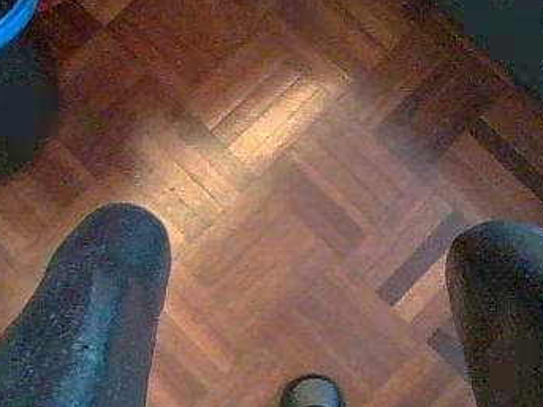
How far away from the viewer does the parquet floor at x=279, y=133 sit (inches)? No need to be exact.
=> 28 in.
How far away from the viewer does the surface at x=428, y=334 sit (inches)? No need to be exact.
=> 26 in.
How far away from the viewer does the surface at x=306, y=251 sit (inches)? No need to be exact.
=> 27 in.
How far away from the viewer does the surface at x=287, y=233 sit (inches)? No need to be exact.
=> 27 in.
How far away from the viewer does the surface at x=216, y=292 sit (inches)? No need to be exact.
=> 27 in.
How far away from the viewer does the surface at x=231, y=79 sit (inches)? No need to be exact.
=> 28 in.
